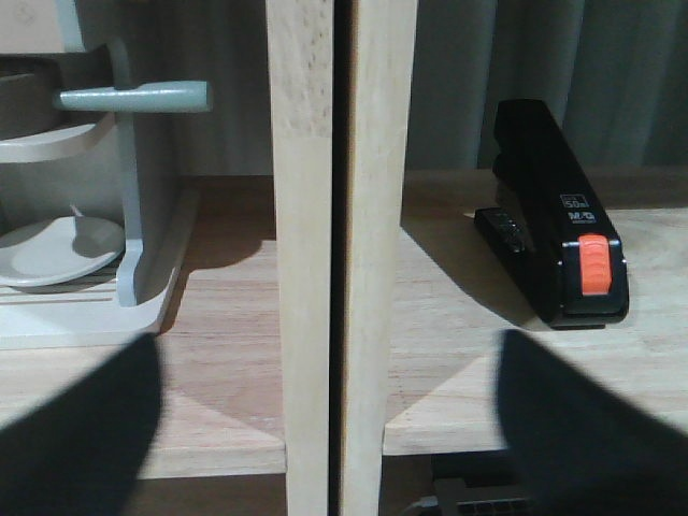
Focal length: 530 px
Only counting the approach direction, the black stapler at 550,233 is forward of the fingertip plane by 0.165 m.
To be in line with the black stapler at 550,233, the fingertips should slide 0.123 m to the right.
